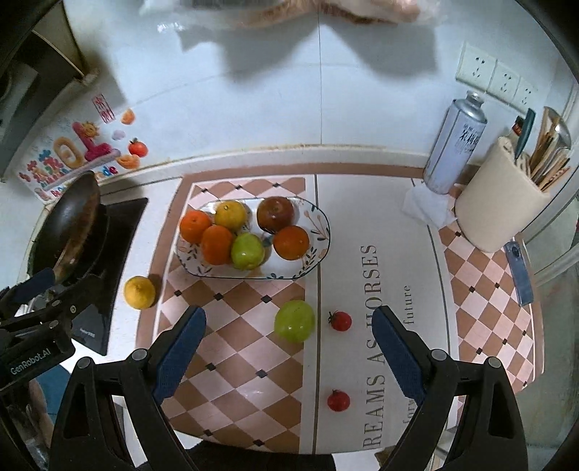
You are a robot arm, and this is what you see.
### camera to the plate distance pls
~36.0 cm

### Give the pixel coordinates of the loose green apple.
(294, 320)

